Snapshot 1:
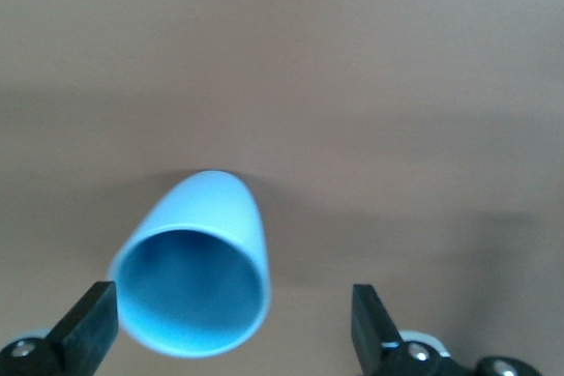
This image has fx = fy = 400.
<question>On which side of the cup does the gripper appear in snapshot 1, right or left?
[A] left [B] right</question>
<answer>B</answer>
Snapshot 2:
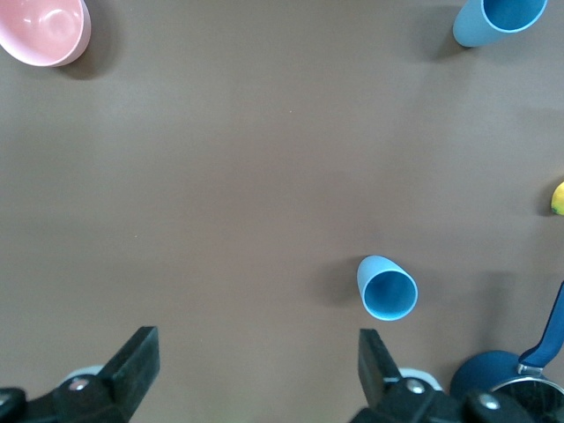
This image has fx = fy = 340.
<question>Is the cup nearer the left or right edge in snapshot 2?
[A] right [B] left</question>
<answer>A</answer>
